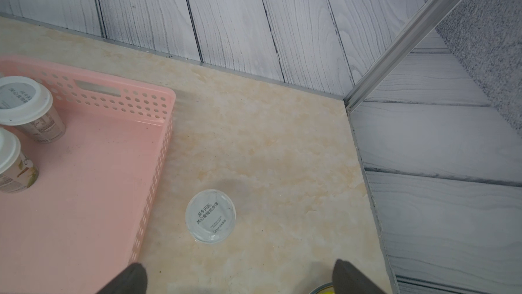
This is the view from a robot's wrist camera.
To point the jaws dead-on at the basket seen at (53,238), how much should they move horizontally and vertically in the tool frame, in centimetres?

left 25.5 centimetres, down 12.6 centimetres

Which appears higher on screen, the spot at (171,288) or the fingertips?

the fingertips

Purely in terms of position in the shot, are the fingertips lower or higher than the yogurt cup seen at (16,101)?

lower

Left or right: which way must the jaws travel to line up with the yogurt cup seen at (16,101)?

left

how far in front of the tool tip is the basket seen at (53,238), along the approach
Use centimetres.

12.2 centimetres

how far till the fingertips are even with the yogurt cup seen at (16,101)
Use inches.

8.0 inches

